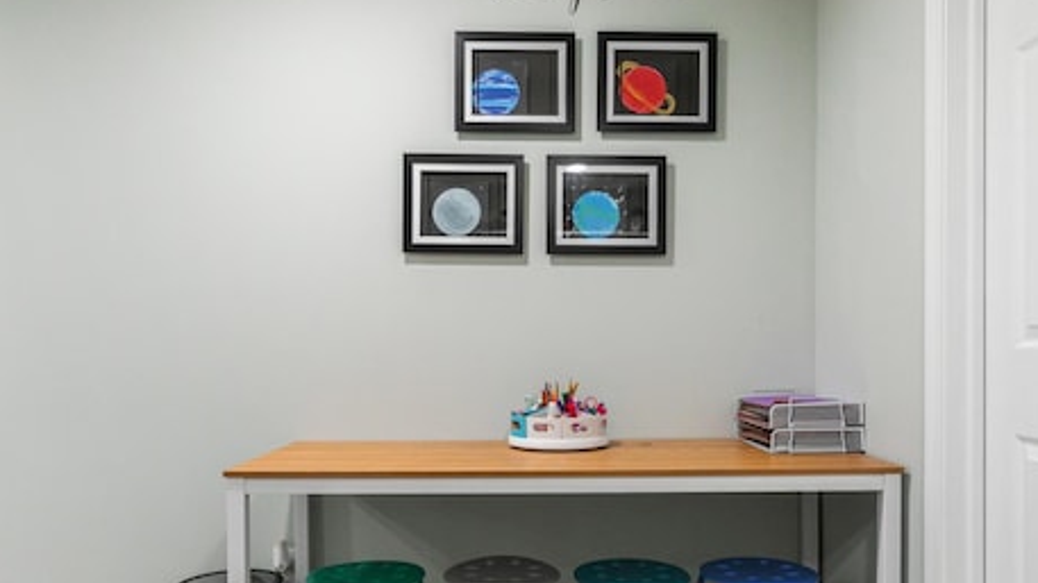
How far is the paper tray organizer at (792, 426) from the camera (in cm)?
219.3
